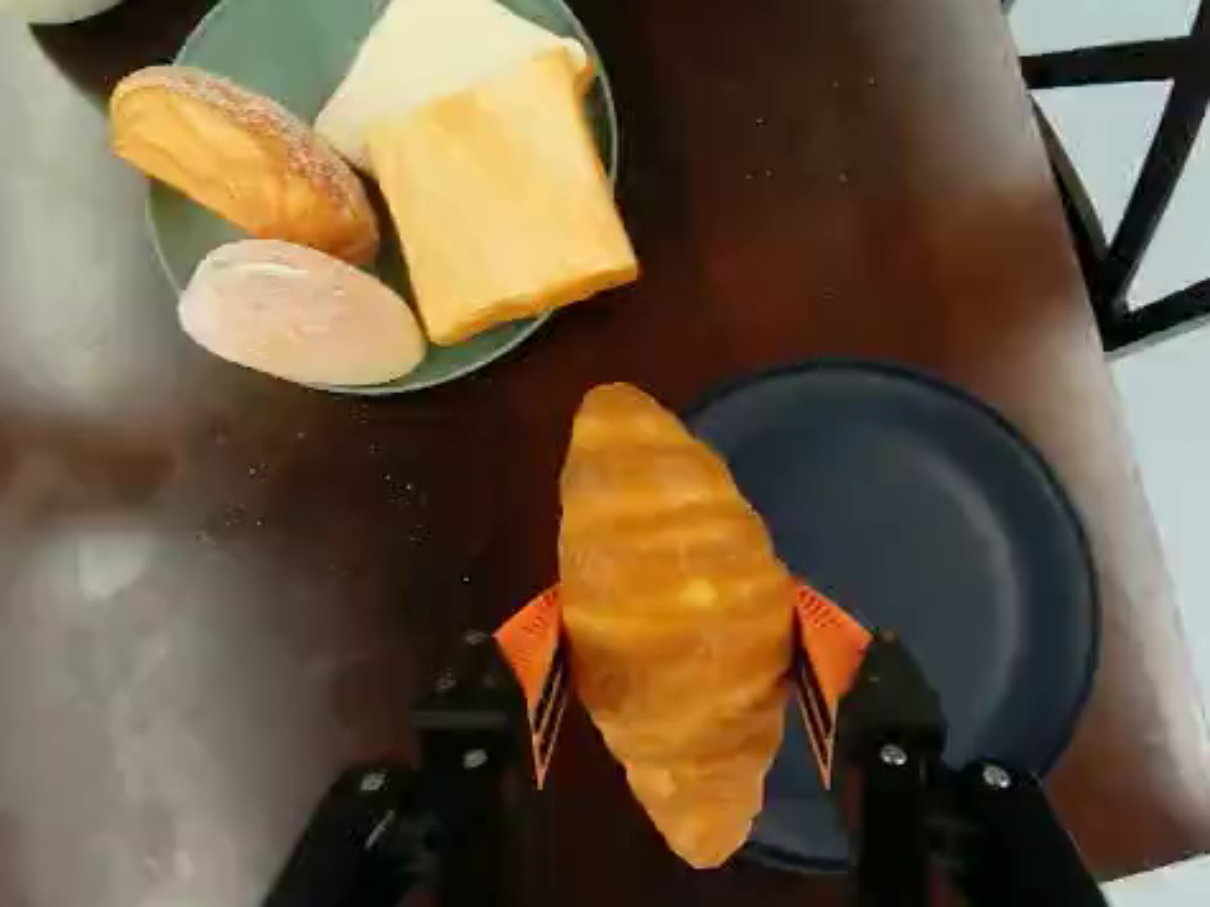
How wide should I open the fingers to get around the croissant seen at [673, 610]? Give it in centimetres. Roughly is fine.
6
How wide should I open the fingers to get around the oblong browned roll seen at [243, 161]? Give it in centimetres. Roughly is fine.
6
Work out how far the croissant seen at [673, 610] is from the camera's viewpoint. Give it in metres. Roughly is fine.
0.15
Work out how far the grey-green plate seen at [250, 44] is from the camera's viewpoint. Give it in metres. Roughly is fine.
0.33
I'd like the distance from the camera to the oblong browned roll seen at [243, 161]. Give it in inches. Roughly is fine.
11
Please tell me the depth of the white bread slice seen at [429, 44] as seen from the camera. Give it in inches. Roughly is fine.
12
